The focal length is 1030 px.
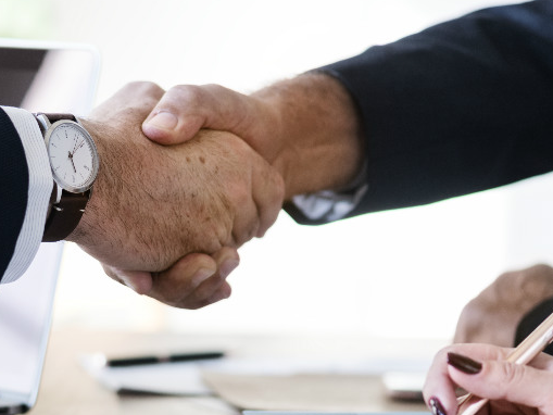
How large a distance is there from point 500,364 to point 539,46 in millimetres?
665

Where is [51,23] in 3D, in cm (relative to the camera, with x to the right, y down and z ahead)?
(-90, -74, 410)

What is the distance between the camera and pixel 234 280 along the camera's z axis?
4.32 m

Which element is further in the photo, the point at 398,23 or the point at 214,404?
the point at 398,23

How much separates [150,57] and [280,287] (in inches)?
43.4

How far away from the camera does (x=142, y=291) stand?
39.8 inches

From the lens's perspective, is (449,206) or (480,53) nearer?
(480,53)

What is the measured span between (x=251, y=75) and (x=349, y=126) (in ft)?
10.4

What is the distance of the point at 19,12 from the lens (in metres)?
3.94

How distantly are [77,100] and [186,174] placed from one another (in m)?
0.14

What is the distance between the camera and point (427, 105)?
3.73 feet

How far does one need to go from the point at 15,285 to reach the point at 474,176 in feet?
1.75

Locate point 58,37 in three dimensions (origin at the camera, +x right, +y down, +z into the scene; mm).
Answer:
(-880, -687, 4109)

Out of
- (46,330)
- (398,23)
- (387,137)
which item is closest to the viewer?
(46,330)

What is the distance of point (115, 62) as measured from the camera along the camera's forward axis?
4.20 metres

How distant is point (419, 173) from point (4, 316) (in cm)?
48

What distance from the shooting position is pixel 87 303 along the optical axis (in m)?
4.18

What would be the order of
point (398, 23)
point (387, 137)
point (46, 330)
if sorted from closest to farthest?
point (46, 330) → point (387, 137) → point (398, 23)

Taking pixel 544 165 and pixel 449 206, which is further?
pixel 449 206

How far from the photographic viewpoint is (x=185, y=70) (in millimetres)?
4237

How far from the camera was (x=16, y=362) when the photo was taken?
932 millimetres

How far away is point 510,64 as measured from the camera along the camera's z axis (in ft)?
3.89

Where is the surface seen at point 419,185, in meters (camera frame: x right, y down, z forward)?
(0.16, -0.02, 1.17)
